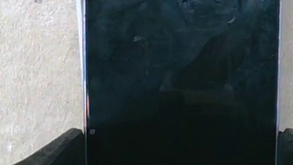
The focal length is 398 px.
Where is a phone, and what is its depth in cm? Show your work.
Location: (180, 53)
Endpoints: (85, 96), (278, 96)
Apparent size = 278 - 85 = 193 px
Real size ≈ 7.0 cm
Depth = focal length × real size / apparent size = 398 × 7.0 / 193 = 14.4 cm
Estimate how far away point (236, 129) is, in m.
0.146
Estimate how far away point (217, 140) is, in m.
0.146
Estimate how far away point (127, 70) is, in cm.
14.3
